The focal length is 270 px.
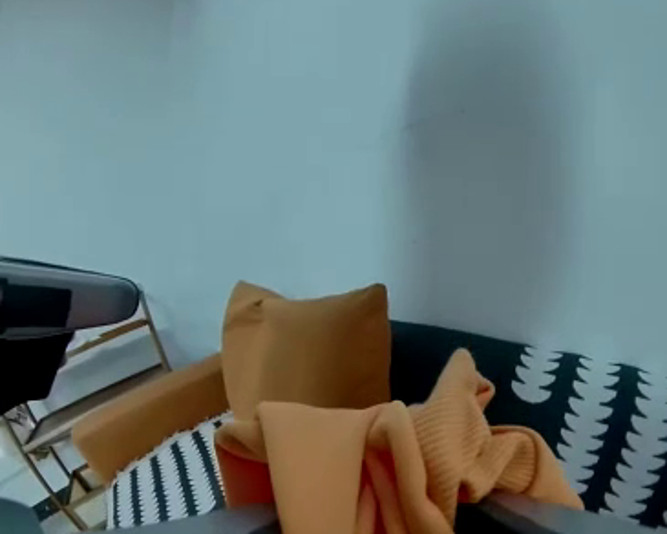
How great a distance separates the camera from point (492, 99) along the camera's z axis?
275 millimetres

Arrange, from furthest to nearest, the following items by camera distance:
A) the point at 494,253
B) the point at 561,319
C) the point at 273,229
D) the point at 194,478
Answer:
1. the point at 273,229
2. the point at 194,478
3. the point at 494,253
4. the point at 561,319

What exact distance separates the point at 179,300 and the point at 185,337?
0.168m

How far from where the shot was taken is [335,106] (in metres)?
0.471

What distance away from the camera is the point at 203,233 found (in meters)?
0.947

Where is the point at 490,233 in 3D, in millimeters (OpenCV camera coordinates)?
(178, -47, 294)

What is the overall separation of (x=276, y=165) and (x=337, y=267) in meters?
0.268

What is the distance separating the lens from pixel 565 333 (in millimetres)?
227

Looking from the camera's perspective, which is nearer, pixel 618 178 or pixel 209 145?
pixel 618 178

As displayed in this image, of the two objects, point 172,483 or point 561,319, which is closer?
point 561,319

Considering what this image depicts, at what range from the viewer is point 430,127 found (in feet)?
1.125

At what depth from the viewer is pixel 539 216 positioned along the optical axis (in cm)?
24.8

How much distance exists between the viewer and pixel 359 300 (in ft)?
0.952

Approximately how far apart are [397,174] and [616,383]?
0.376m

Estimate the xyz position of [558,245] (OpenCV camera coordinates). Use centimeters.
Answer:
(22.9, -3.6, 23.4)

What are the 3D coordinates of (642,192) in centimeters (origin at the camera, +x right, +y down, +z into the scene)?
(27.3, -9.4, 16.3)

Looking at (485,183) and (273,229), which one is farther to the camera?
(273,229)

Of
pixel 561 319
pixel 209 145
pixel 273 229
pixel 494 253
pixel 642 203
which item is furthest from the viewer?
pixel 209 145

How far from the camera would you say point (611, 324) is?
0.189 meters

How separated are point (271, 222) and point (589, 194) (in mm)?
571

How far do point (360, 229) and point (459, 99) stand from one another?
0.756ft

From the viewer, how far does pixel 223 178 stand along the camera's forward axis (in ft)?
2.627

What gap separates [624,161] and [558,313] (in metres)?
0.174
